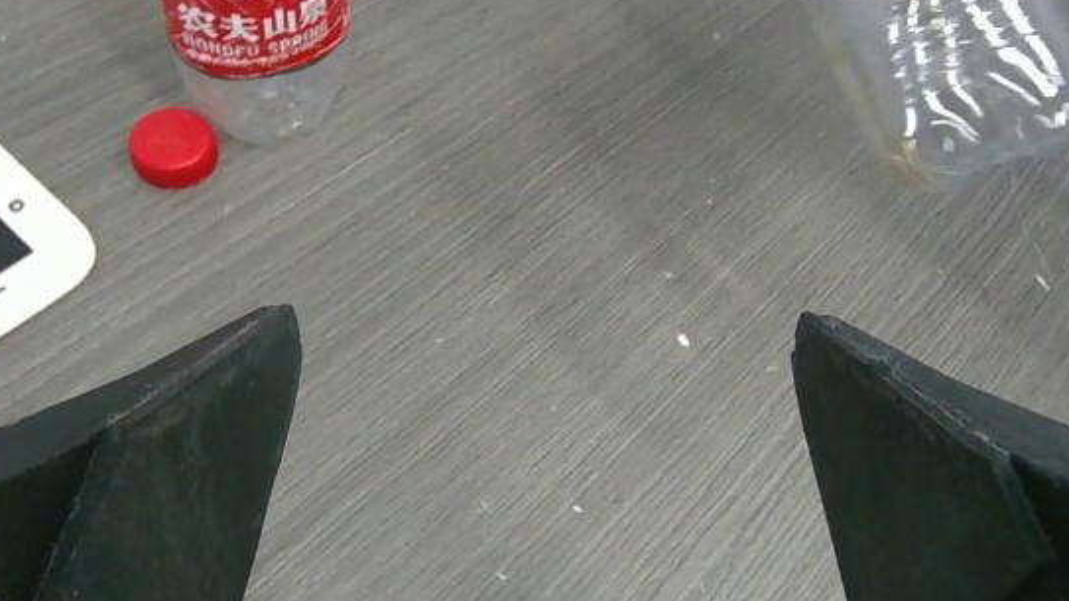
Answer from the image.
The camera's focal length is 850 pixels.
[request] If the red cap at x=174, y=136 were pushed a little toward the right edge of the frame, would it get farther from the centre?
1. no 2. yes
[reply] 1
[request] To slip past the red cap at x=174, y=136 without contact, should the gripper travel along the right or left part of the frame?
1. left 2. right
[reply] 2
